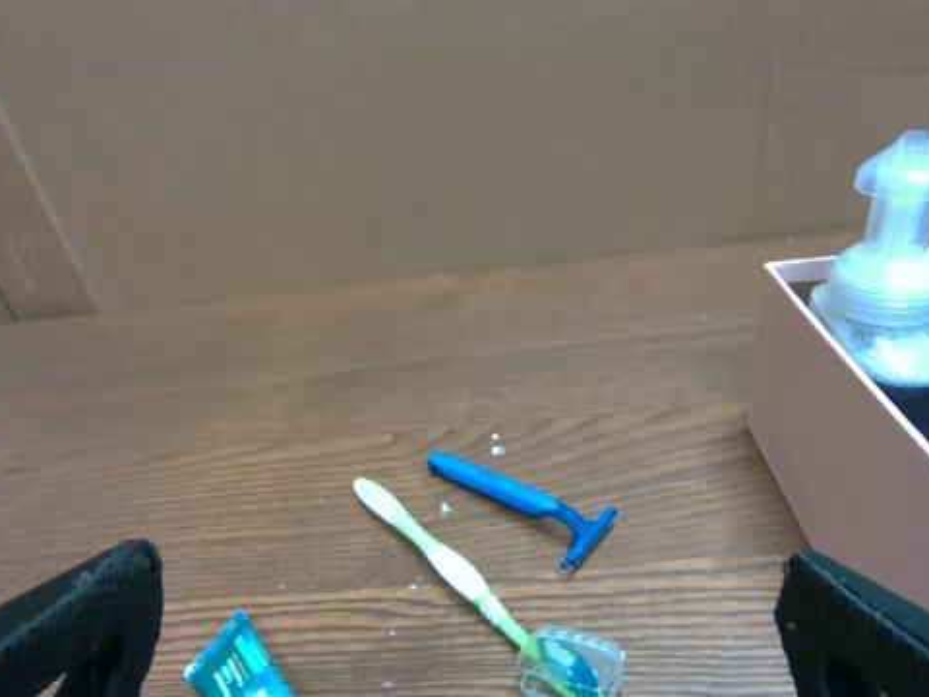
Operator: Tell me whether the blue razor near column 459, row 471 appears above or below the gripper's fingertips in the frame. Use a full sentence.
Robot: The blue razor near column 459, row 471 appears above the gripper's fingertips in the frame.
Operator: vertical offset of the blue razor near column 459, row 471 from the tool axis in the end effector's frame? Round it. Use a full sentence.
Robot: The up/down offset of the blue razor near column 459, row 471 from the tool axis, in gripper coordinates, is 0.14 meters down.
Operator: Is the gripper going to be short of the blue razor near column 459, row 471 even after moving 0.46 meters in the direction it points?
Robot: Nope.
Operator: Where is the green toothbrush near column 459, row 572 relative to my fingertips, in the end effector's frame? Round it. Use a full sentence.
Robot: The TCP reaches the green toothbrush near column 459, row 572 after a tool-frame translation of 0.01 meters to the left, 0.15 meters down and 0.15 meters forward.
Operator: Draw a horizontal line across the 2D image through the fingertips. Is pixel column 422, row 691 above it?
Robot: Nope.
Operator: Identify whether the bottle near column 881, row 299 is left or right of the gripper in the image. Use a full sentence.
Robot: To line up with the bottle near column 881, row 299, the gripper must shift right.
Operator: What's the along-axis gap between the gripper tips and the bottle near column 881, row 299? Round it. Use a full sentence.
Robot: Along where the gripper points, the separation between its tips and the bottle near column 881, row 299 is 0.16 meters.
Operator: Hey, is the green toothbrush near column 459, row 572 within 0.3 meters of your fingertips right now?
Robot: Yep.
